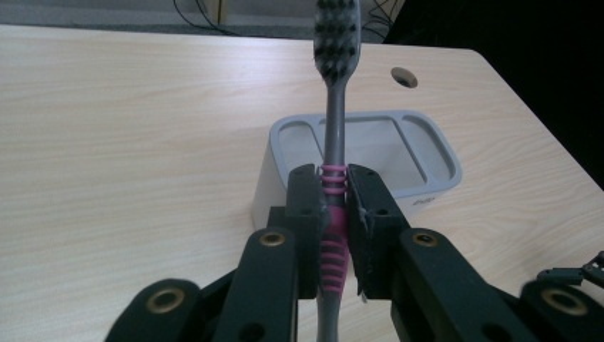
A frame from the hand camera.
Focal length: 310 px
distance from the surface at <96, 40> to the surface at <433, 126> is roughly 15.2 inches
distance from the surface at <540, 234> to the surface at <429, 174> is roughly 10.9 inches
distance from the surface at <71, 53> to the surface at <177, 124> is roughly 5.8 inches
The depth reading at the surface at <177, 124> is 13.0 inches.
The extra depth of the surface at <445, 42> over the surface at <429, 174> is 47.2 inches.
